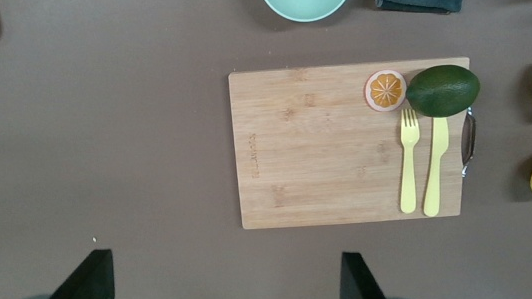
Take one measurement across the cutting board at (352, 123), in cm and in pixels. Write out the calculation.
Physical size ≈ 23.8 cm
Opposite edges: (348, 65), (359, 222)
Size in pixels = √((359 − 348)² + (222 − 65)²) = 157 px
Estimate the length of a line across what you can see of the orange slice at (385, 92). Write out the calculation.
Physical size ≈ 5.7 cm
Opposite edges: (385, 70), (385, 111)
Size in pixels = 111 − 70 = 41 px
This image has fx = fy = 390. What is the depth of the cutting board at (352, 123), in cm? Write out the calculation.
Distance = focal length × physical size ÷ size in pixels = 390 × 23.8 ÷ 157 = 59.1 cm
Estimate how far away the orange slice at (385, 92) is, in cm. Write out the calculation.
Distance = focal length × physical size ÷ size in pixels = 390 × 5.7 ÷ 41 = 54.2 cm
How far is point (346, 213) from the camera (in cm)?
58.4
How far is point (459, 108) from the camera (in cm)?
48.1
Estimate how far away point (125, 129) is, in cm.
56.9
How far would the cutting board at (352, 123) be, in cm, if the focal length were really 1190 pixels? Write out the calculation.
Distance = focal length × physical size ÷ size in pixels = 1190 × 23.8 ÷ 157 = 180.4 cm
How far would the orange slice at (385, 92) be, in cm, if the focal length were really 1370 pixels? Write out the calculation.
Distance = focal length × physical size ÷ size in pixels = 1370 × 5.7 ÷ 41 = 190.5 cm
